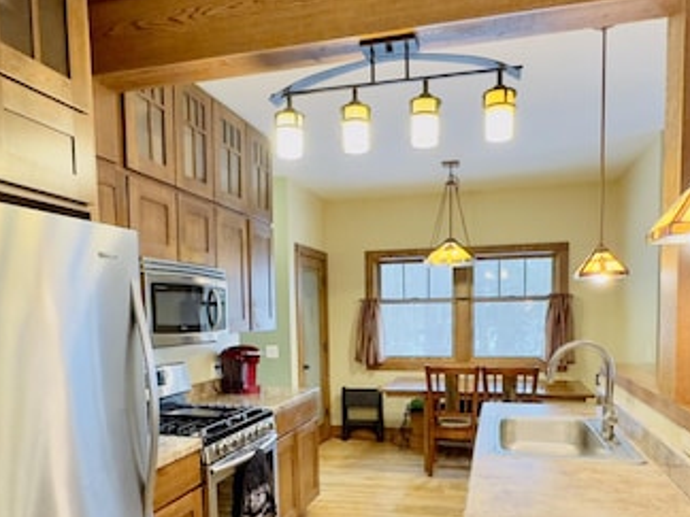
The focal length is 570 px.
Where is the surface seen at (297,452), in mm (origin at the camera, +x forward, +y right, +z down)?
(3456, -303, 1248)

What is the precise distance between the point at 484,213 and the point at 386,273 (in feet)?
4.03

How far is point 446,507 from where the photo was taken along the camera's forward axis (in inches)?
148

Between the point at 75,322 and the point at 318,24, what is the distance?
4.22ft

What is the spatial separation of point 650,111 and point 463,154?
56.0 inches

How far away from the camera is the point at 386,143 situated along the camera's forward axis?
14.7ft

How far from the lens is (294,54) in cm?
221

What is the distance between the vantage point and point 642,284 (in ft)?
15.1

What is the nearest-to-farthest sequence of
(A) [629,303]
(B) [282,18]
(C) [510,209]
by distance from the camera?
(B) [282,18]
(A) [629,303]
(C) [510,209]

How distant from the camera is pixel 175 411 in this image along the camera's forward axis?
115 inches

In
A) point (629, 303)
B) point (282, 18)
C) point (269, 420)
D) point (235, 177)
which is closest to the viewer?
point (282, 18)

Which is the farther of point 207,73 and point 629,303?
point 629,303

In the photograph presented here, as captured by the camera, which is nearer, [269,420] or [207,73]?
[207,73]

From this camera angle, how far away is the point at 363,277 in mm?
6421

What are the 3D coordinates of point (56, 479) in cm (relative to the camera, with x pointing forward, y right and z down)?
(137, -72, 56)

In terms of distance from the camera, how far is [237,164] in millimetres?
3801

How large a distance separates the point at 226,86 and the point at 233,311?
4.23ft

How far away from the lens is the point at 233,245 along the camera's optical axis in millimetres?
3626

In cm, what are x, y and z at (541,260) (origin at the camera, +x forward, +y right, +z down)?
(602, 209, 7)

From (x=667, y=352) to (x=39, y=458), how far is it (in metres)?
1.93

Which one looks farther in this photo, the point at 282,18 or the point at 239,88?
the point at 239,88

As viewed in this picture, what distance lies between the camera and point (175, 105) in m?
3.08

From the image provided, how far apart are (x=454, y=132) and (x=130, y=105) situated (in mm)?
2352
